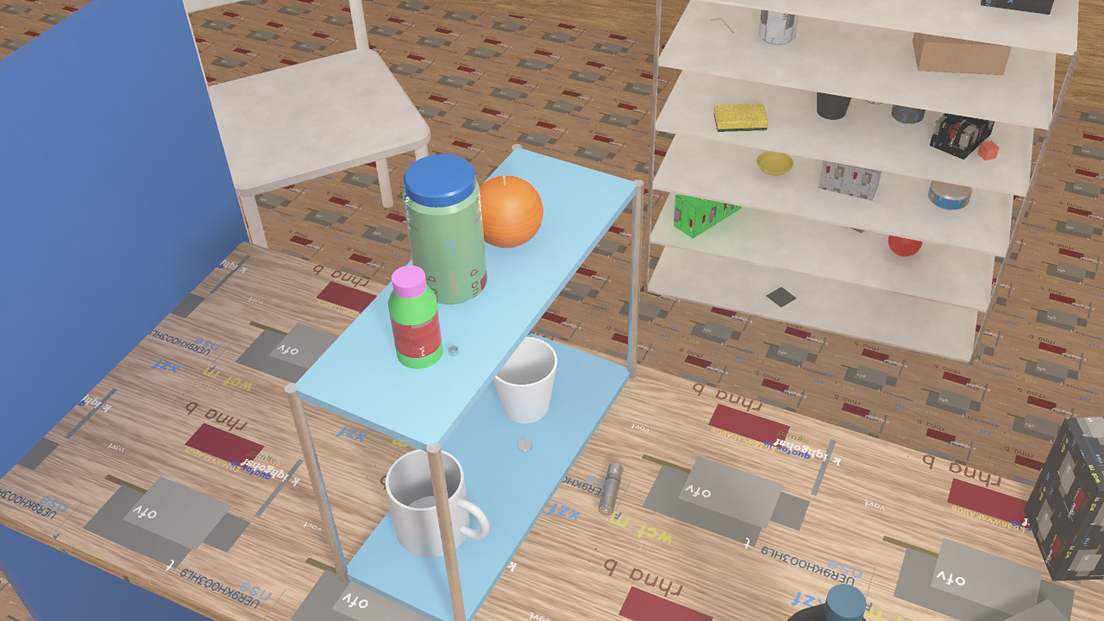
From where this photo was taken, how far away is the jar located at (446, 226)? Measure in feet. roughly 3.4 ft
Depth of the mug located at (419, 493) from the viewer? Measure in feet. roughly 4.3 ft
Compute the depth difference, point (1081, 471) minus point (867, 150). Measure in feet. roughly -3.7 ft
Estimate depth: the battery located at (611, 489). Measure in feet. roughly 4.3 ft
